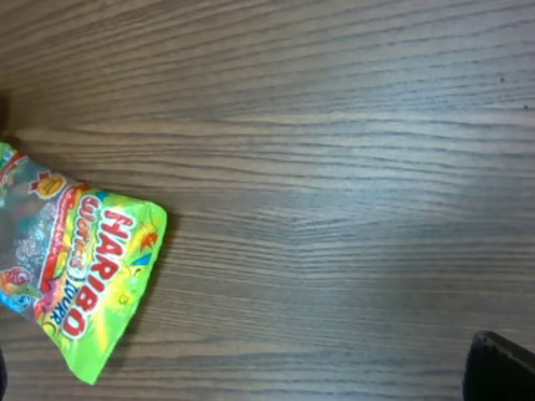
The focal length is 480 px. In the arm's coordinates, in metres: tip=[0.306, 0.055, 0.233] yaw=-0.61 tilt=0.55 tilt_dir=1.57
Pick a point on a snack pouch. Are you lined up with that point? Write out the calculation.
Snack pouch: pixel (64, 243)
Going straight down, the gripper lands at: (351, 237)
Error right in the image ≈ -0.218 m
Error up in the image ≈ -0.012 m
Image right, in the arm's axes = (cos(yaw), sin(yaw)) = (cos(-0.61), sin(-0.61)) = (0.820, -0.573)
Image up, in the arm's axes = (-sin(yaw), cos(yaw)) = (0.573, 0.820)
Move = error right × image right + error up × image up = -0.218 × (0.820, -0.573) + (-0.012) × (0.573, 0.820) = (-0.186, 0.115) m
New position = tip + move = (0.306, 0.055) + (-0.186, 0.115) = (0.120, 0.170) m
Length of the move = √((-0.186)² + 0.115²) = 0.219 m
Lined up (within 0.02 m)? 0.219 ≥ 0.02, so no
